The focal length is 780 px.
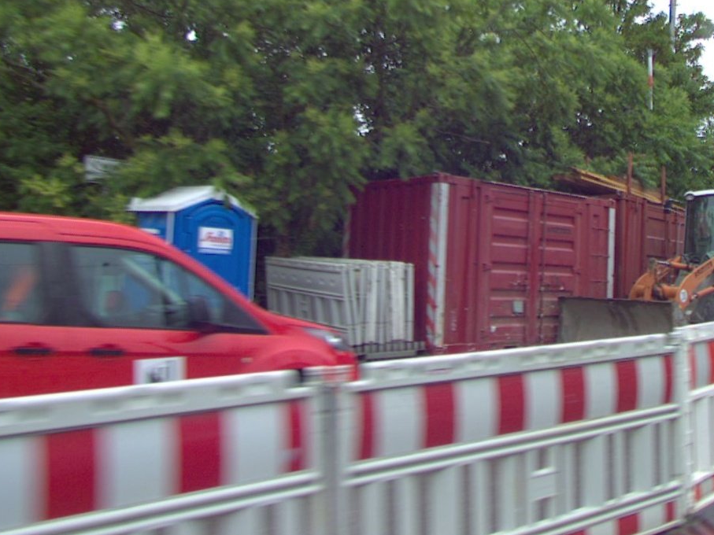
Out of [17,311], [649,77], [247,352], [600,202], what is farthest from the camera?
[649,77]

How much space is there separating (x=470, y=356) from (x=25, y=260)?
7.48 metres

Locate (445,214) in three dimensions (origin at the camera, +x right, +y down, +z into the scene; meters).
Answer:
(1.20, -0.69, 10.35)

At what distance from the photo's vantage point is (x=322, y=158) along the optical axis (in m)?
9.90

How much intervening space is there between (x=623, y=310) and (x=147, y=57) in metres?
7.22

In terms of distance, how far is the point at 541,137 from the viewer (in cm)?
1463

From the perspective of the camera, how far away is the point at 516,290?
1133 cm

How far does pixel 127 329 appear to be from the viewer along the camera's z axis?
5219 millimetres

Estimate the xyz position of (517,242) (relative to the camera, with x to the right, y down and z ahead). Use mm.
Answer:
(2357, -347, 11296)

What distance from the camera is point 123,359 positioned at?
5183mm

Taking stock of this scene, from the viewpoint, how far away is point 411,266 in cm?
1077

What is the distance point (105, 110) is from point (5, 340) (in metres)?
7.18

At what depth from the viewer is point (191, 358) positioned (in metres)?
5.40

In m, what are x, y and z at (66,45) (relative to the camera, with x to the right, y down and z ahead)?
(-3.07, -2.28, 8.45)

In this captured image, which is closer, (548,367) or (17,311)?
(17,311)

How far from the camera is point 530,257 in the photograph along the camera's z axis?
11.4 m

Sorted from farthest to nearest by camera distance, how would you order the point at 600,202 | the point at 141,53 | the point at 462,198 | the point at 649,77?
the point at 649,77, the point at 600,202, the point at 462,198, the point at 141,53

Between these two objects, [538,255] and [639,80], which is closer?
[538,255]

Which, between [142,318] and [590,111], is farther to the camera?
[590,111]

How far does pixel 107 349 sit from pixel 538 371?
6.89m

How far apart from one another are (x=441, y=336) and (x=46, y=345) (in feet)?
20.4

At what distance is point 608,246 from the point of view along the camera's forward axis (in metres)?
12.6

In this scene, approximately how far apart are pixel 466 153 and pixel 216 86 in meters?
6.99
